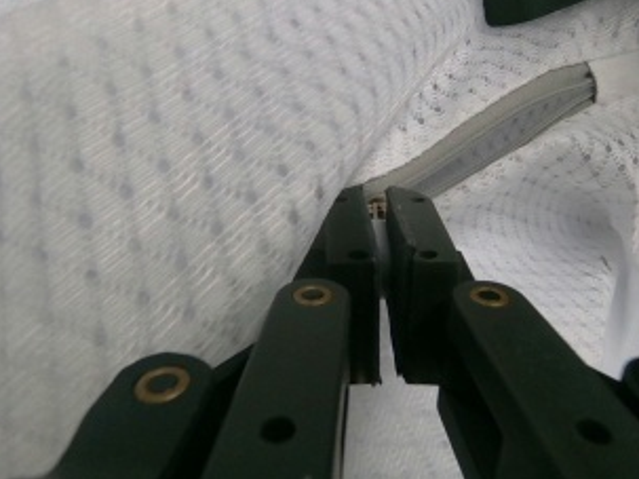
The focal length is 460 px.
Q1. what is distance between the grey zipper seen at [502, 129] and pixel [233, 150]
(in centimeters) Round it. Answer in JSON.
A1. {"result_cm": 7}

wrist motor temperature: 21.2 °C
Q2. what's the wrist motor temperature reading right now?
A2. 21.2 °C

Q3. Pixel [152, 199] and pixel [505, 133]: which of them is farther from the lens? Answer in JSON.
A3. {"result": "pixel [505, 133]"}

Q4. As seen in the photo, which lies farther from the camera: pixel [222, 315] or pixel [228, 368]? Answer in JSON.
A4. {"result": "pixel [222, 315]"}

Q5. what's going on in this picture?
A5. a dark gripper is reaching into white mesh fabric, with its jaws right by a grey zipper.

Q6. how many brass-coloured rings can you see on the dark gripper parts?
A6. three brass rings

